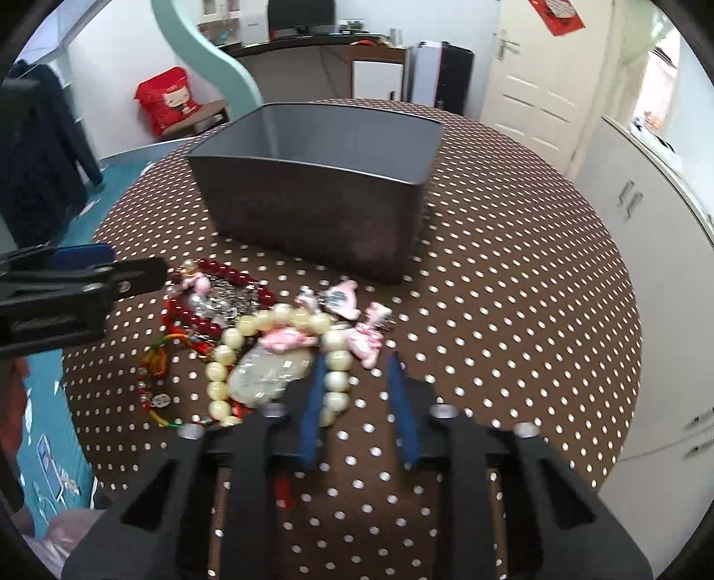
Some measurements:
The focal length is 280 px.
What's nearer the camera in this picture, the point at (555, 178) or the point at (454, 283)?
The point at (454, 283)
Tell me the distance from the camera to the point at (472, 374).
About 12.7 centimeters
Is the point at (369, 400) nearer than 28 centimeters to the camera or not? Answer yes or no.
Yes
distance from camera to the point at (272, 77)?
About 170.7 centimeters
